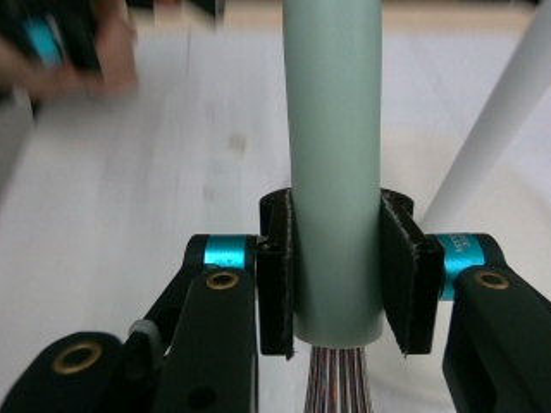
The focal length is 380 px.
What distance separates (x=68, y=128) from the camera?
1.063 feet

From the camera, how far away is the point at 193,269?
77mm

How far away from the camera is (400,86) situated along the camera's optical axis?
0.381 m

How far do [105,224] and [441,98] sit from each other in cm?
32.8

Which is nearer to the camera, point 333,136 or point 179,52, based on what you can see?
point 333,136

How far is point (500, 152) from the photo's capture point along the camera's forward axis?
176mm

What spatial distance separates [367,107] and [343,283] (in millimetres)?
42

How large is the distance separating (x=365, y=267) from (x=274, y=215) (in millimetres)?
25

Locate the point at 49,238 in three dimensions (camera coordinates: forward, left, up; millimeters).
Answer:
(260, 153, -21)

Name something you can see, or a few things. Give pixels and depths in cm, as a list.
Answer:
- handle (334, 155): 8.6 cm

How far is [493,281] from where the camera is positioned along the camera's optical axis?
0.217ft

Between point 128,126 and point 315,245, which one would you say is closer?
point 315,245

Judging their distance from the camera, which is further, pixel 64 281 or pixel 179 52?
pixel 179 52

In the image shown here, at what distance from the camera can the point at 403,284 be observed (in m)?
0.076

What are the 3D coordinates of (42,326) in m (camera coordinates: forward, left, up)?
(0.224, 0.136, -0.070)

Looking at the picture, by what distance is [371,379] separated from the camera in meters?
0.194

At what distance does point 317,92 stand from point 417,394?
173 millimetres

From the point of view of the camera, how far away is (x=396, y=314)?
81mm
